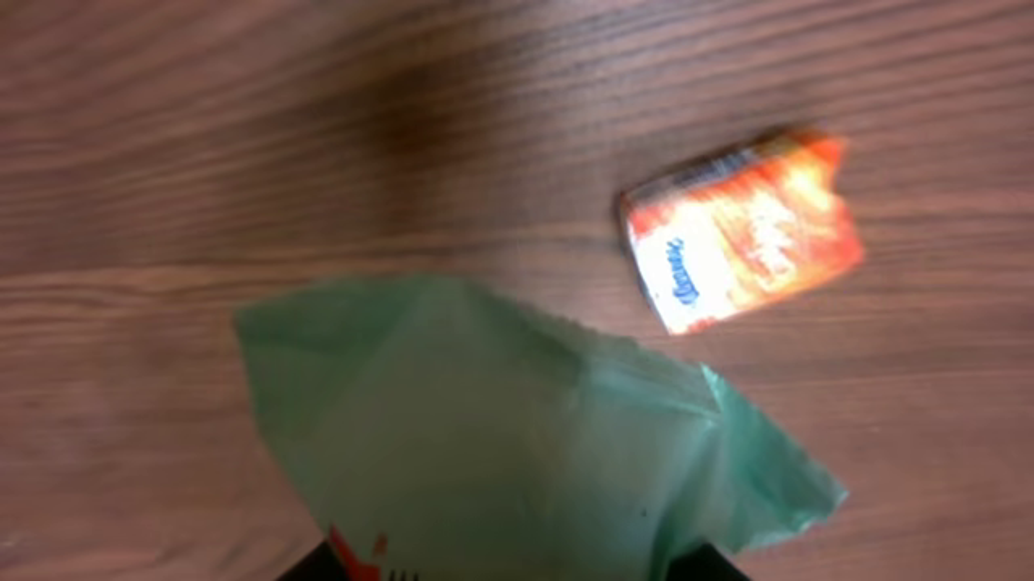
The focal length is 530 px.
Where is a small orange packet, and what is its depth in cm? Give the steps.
Position in the image: (740, 234)
Endpoints: (638, 268), (835, 194)
Apparent span = √((835 - 638)² + (268 - 194)²) = 210 px
Actual span ≈ 7.0 cm
Distance from the camera = focal length · actual span / apparent span = 530 · 7.0 / 210 = 17.7 cm
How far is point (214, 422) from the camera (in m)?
0.249
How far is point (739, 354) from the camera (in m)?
0.233
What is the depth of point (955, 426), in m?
0.250
